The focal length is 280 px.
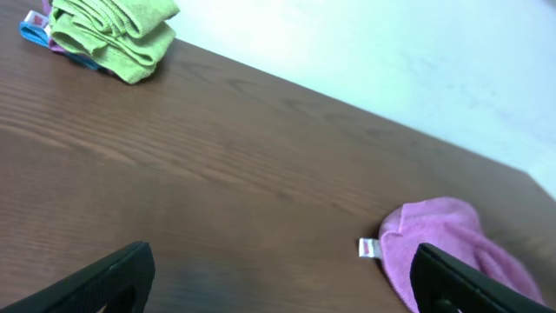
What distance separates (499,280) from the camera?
399 mm

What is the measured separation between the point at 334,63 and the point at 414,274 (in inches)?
23.56

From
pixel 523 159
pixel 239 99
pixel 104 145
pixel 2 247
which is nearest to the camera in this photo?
pixel 2 247

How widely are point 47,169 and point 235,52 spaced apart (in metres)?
0.428

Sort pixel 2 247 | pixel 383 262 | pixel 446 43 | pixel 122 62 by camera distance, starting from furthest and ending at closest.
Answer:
1. pixel 446 43
2. pixel 122 62
3. pixel 383 262
4. pixel 2 247

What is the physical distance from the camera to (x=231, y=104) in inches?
18.02

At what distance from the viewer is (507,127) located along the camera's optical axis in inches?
32.06

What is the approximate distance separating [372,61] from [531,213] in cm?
53.6

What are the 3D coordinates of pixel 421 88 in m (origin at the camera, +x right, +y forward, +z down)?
(0.352, 0.699, -0.171)

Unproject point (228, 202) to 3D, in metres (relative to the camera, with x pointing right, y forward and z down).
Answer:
(-0.057, 0.311, 0.050)

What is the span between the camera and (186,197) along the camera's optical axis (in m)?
0.291

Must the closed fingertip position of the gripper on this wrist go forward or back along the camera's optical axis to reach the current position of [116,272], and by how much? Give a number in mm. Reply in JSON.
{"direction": "back", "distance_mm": 20}

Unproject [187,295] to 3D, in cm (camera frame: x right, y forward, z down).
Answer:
(-7.4, 22.4, 11.1)

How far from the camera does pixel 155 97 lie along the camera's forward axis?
0.388 meters

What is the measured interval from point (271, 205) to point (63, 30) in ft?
1.010

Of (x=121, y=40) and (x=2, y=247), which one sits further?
(x=121, y=40)

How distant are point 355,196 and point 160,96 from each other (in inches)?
12.43

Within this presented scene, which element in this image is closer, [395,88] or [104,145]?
[104,145]

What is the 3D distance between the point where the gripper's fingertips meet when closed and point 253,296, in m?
0.177

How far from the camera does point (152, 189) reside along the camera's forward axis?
282 mm

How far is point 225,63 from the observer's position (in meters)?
0.558

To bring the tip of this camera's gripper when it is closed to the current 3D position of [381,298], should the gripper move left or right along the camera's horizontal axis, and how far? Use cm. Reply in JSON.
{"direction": "right", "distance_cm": 11.1}

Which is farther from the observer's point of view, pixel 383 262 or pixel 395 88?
pixel 395 88

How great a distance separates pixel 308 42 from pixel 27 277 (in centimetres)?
57.1

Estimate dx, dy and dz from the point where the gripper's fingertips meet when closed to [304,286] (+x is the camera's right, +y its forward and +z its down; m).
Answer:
(0.025, 0.180, 0.093)

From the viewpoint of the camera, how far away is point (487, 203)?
2.006ft

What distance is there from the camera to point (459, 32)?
623 mm
